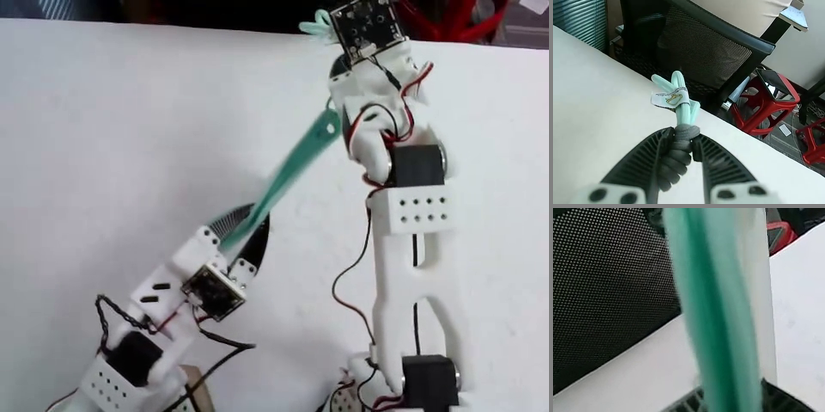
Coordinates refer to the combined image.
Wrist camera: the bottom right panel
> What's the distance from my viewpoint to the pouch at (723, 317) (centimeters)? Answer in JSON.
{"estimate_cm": 10.3}
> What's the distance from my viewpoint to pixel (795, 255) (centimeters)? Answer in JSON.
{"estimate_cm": 50.7}
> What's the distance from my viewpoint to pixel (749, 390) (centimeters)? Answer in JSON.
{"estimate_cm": 10.8}
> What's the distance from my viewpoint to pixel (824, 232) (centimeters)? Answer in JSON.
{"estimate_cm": 52.3}
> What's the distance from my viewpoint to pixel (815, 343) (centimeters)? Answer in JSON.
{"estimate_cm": 35.8}
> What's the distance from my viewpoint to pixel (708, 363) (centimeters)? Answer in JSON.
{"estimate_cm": 10.6}
